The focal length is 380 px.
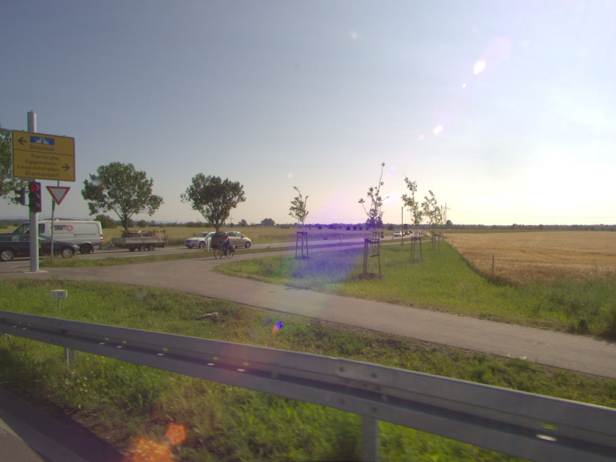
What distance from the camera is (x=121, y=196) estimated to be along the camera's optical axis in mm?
43526

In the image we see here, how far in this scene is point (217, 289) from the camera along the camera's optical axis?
41.4ft

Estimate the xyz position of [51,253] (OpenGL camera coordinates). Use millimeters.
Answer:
(-14628, -1242, -22584)

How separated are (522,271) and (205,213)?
4893cm

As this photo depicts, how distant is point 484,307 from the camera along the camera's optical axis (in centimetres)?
1130

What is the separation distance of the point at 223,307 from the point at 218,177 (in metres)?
48.0

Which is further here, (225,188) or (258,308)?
(225,188)

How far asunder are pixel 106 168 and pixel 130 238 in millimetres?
19242

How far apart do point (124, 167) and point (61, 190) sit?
31.4m

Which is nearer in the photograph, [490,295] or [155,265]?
[490,295]

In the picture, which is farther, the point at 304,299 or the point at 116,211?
the point at 116,211

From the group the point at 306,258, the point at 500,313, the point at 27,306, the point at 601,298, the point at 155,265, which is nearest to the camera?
the point at 27,306

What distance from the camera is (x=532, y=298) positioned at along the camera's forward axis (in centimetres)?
1101

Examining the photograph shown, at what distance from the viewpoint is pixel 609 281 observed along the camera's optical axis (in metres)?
13.9

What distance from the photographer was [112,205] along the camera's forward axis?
46.1 metres

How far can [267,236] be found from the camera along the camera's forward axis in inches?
2764

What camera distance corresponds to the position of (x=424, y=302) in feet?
38.6

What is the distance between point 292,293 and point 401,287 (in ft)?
15.4

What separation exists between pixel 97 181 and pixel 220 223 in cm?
1827

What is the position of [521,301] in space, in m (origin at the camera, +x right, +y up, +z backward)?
(7.00, -2.21, -11.95)

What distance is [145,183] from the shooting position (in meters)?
45.2

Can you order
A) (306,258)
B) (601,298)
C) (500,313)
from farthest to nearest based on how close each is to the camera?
1. (306,258)
2. (601,298)
3. (500,313)

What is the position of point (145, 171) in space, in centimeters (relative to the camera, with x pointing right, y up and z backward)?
(-1956, 687, -4723)
